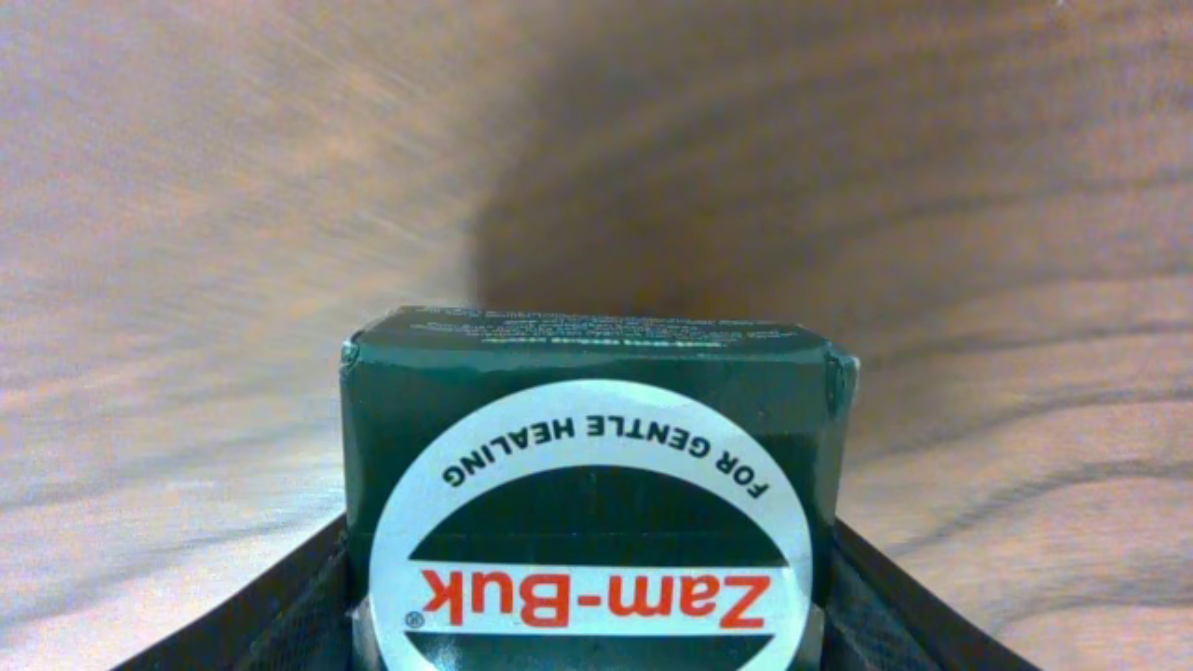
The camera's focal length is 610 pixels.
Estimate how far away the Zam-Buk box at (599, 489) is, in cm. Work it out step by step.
Physical size ≈ 5.9 cm
Opposite edges: (347, 489), (837, 489)
Size in pixels = 837 − 347 = 490 px
Depth = focal length × physical size ÷ size in pixels = 610 × 5.9 ÷ 490 = 7.3 cm
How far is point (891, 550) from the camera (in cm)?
11.2
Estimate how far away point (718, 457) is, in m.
0.070
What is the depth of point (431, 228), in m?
0.112
